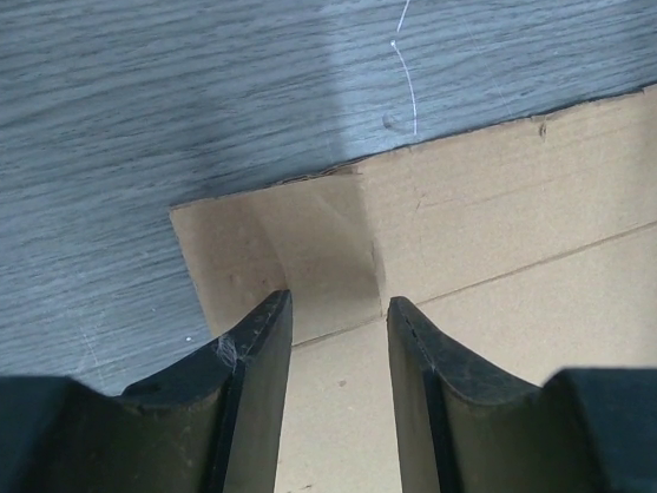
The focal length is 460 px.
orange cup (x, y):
not in frame
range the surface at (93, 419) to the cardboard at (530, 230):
16.6 centimetres
